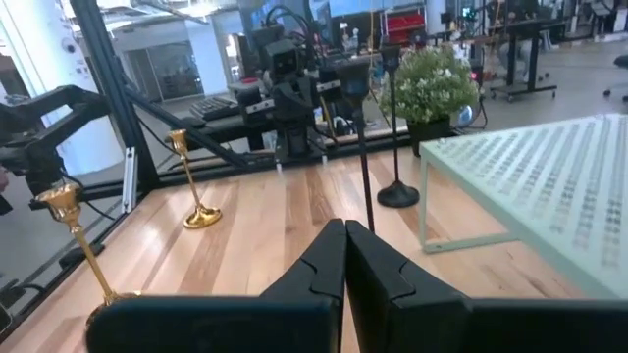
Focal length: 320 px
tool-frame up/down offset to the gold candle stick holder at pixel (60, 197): 0.066 metres down
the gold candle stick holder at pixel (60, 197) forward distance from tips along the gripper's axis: 0.174 metres
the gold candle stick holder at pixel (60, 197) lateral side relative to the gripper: left
